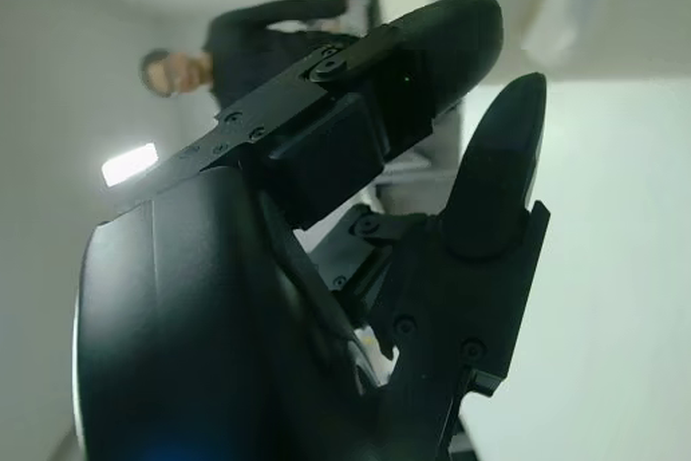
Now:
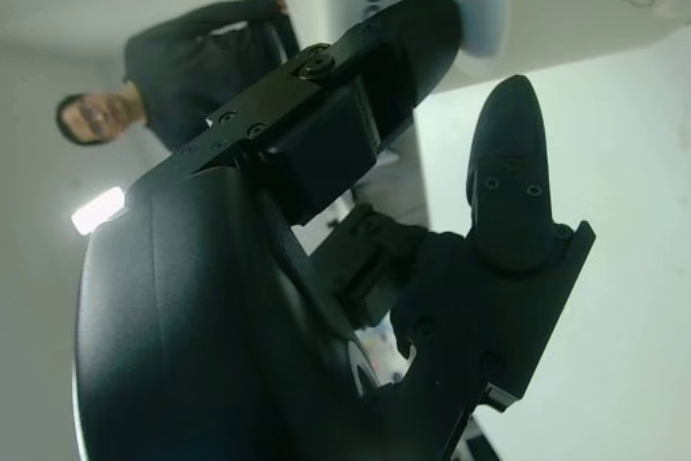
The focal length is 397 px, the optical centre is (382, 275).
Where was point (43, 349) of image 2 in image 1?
[56, 289]
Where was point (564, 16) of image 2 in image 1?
[657, 29]
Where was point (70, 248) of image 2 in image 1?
[94, 197]
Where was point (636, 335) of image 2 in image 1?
[657, 369]
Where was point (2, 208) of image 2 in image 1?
[40, 146]
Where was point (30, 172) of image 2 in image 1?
[72, 116]
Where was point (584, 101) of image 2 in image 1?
[646, 125]
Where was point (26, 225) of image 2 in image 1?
[60, 167]
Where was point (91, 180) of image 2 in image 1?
[130, 134]
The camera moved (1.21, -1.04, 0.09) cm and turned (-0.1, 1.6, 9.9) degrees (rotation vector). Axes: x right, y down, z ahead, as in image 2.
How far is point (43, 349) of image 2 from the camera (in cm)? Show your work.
In image 1: (56, 289)
Lens distortion: small
With the camera's turn undone = (56, 289) rotated by (0.1, -1.6, -9.9) degrees = (45, 347)
Disparity in x = 45 − 43 = 2 px, too small to triangulate
Estimated depth ≈ 227.8 cm
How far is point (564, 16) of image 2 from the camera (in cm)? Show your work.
In image 1: (657, 29)
Lens distortion: small
With the camera's turn undone = (657, 29) rotated by (0.1, -1.6, -9.9) degrees = (596, -10)
Disparity in x = 596 − 564 = 32 px
Pixels from centre = 596 − 382 = 214 px
Depth = (focal length × move right − pixels from centre × move ahead) ÷ disparity = (397 × 1.21 − 214 × 0.09) ÷ 32 = (480.37 − 19.26) ÷ 32 = 461.11 ÷ 32 = 14.4 cm
